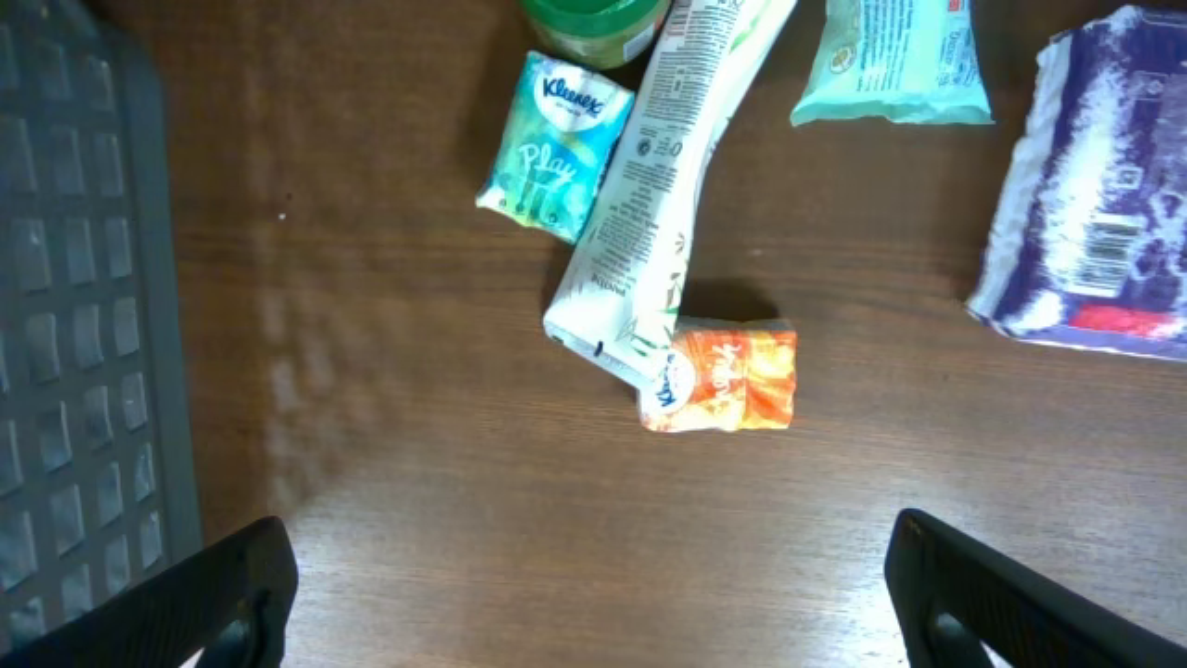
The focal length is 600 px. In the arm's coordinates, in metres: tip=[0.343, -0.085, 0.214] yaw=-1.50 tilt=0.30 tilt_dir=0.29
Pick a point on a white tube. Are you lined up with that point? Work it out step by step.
White tube: pixel (616, 303)
Where the gripper would land: (622, 344)
Offset right in the image ≈ -0.003 m
Offset up in the image ≈ 0.018 m
Image right, in the arm's axes = (cos(yaw), sin(yaw)) = (cos(-1.50), sin(-1.50)) = (0.071, -0.997)
Image up, in the arm's axes = (-sin(yaw), cos(yaw)) = (0.997, 0.071)
Move = offset right × image right + offset up × image up = -0.003 × (0.071, -0.997) + 0.018 × (0.997, 0.071) = (0.018, 0.004) m
Goal = tip + move = (0.343, -0.085) + (0.018, 0.004) = (0.361, -0.081) m
Distance to move = √(0.018² + 0.004²) = 0.018 m
Lined up (within 0.02 m)? 0.018 < 0.02, so yes
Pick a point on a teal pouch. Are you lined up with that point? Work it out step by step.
Teal pouch: pixel (896, 71)
Where the gripper would land: (622, 344)
Offset right in the image ≈ 0.111 m
Offset up in the image ≈ 0.116 m
Image right, in the arm's axes = (cos(yaw), sin(yaw)) = (cos(-1.50), sin(-1.50)) = (0.071, -0.997)
Image up, in the arm's axes = (-sin(yaw), cos(yaw)) = (0.997, 0.071)
Move = offset right × image right + offset up × image up = 0.111 × (0.071, -0.997) + 0.116 × (0.997, 0.071) = (0.124, -0.102) m
Goal = tip + move = (0.343, -0.085) + (0.124, -0.102) = (0.467, -0.187) m
Distance to move = √(0.124² + (-0.102)²) = 0.161 m
Lined up (within 0.02 m)? 0.161 ≥ 0.02, so no
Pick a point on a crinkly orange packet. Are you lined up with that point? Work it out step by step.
Crinkly orange packet: pixel (724, 388)
Where the gripper would land: (622, 344)
Offset right in the image ≈ 0.049 m
Offset up in the image ≈ -0.024 m
Image right, in the arm's axes = (cos(yaw), sin(yaw)) = (cos(-1.50), sin(-1.50)) = (0.071, -0.997)
Image up, in the arm's axes = (-sin(yaw), cos(yaw)) = (0.997, 0.071)
Move = offset right × image right + offset up × image up = 0.049 × (0.071, -0.997) + (-0.024) × (0.997, 0.071) = (-0.020, -0.051) m
Goal = tip + move = (0.343, -0.085) + (-0.020, -0.051) = (0.323, -0.136) m
Distance to move = √((-0.020)² + (-0.051)²) = 0.055 m
Lined up (within 0.02 m)? 0.055 ≥ 0.02, so no
